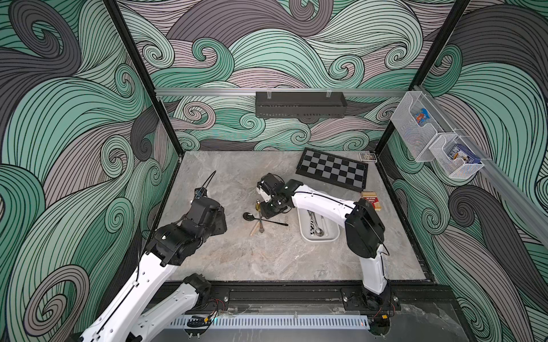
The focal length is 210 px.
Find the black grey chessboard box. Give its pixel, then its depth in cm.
(320, 165), 112.4 cm
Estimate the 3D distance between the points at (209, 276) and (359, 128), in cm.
104.4
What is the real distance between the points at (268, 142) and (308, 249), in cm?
62.8
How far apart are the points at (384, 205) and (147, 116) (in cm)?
119.8
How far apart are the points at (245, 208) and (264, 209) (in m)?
0.24
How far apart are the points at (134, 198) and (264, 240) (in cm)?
57.2
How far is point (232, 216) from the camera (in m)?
0.97
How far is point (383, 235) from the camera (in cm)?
54.9
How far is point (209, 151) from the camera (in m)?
1.25
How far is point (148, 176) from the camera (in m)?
0.96
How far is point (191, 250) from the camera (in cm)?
47.3
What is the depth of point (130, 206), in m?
0.84
